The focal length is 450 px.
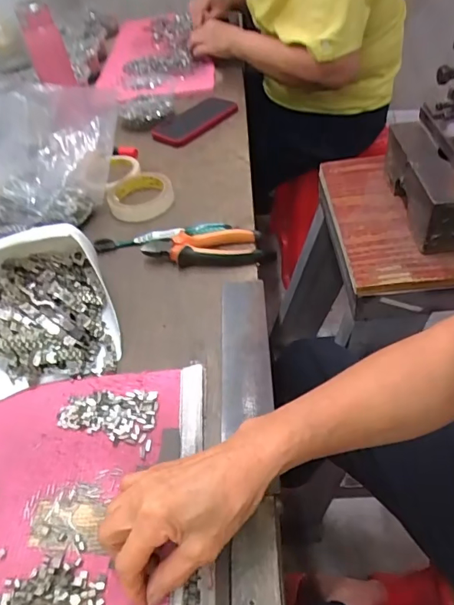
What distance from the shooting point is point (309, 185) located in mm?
1405

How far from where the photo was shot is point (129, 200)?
71.7 cm

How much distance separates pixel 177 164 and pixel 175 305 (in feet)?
1.02

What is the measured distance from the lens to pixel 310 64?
948 millimetres

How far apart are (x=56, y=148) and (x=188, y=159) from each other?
8.51 inches

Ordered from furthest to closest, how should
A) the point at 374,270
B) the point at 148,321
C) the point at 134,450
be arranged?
1. the point at 374,270
2. the point at 148,321
3. the point at 134,450

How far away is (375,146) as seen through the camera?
1253 mm

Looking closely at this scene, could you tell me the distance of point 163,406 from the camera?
430mm

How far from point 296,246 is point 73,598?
1.28 meters

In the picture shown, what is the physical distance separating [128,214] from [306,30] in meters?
0.63

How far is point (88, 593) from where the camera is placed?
0.33 meters

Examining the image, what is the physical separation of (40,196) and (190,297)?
0.873 feet

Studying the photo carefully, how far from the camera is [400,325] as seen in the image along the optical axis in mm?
621

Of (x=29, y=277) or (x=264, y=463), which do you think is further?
(x=29, y=277)

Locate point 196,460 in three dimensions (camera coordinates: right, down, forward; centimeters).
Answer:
(-2.1, 11.1, 32.1)

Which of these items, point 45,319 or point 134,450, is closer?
point 134,450

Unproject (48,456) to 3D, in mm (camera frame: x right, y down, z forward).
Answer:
(-162, 140, 411)

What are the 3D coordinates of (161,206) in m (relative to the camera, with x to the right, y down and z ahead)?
(-0.097, -0.141, 0.671)

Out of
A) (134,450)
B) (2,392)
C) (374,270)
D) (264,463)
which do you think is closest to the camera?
(264,463)

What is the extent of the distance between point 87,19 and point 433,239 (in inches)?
47.28

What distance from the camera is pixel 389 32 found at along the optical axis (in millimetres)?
1049

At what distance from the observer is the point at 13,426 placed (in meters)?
0.44

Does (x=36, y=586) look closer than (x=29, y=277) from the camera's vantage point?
Yes
